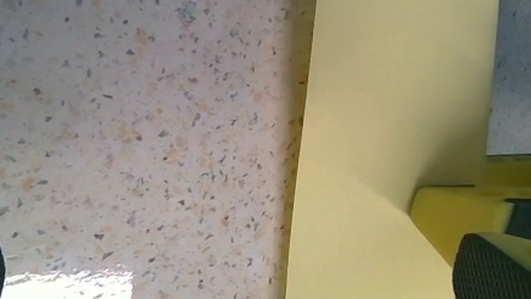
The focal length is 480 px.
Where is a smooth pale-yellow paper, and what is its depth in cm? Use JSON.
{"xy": [397, 108], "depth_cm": 19.0}
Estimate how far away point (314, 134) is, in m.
0.194
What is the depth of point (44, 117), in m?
0.133
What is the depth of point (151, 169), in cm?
15.7
